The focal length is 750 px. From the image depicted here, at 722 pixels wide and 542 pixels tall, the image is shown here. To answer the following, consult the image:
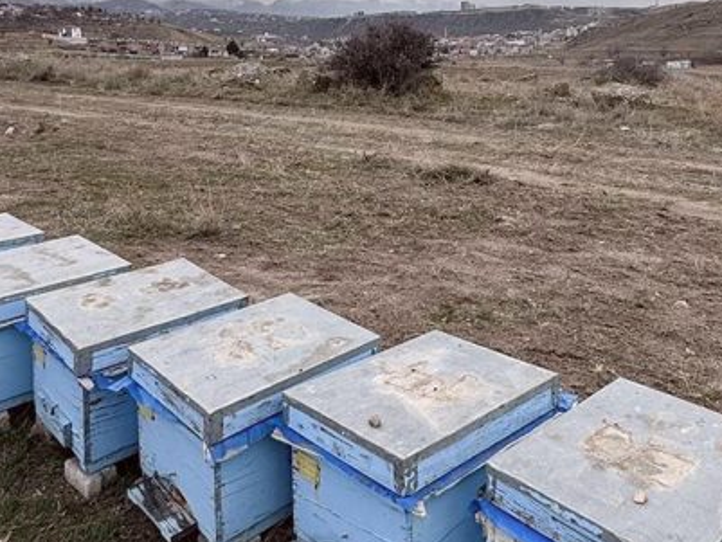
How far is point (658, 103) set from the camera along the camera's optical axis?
16633mm

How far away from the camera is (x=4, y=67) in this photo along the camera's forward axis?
90.1 ft

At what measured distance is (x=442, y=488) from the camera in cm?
227

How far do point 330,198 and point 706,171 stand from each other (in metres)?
5.08

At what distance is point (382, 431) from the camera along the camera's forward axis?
7.58ft

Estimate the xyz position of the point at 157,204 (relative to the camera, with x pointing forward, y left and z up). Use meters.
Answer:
(8.72, 2.22, 0.73)

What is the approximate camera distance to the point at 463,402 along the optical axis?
2485mm

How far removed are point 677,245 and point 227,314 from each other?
4.88m

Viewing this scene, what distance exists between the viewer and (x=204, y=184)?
32.2 ft

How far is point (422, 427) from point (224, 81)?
21360 mm

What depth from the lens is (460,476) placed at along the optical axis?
7.60 feet

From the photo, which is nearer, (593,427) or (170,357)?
(593,427)

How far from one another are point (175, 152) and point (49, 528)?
31.7ft

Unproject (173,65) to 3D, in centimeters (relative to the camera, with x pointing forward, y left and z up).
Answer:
(3162, 735, 818)

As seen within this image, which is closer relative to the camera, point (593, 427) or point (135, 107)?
point (593, 427)

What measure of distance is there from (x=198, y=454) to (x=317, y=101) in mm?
16316

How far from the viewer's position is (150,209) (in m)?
8.35

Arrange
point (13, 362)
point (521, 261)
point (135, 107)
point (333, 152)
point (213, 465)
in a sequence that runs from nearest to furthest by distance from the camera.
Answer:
point (213, 465) → point (13, 362) → point (521, 261) → point (333, 152) → point (135, 107)

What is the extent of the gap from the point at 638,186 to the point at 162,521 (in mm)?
7660

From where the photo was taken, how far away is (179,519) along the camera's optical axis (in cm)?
299

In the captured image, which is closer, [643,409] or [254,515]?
[643,409]

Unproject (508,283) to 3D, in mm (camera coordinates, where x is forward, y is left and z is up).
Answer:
(5925, -1183, -100)

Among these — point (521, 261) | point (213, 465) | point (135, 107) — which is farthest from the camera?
point (135, 107)
